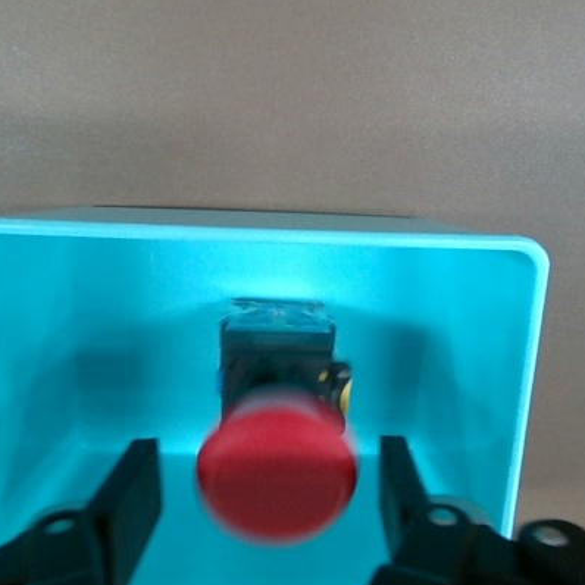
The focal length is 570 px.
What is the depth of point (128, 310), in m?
0.20
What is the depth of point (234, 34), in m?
0.18
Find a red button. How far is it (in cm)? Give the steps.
Position in the image: (277, 469)
Endpoints: (224, 524), (335, 413)
Size in the image = sqrt((335 - 224)^2 + (524 - 413)^2) = 157 px
Actual size ≈ 3.5 cm
Depth = focal length * actual size / size in the image = 570 * 3.5 / 157 = 12.7 cm
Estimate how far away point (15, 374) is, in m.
0.16
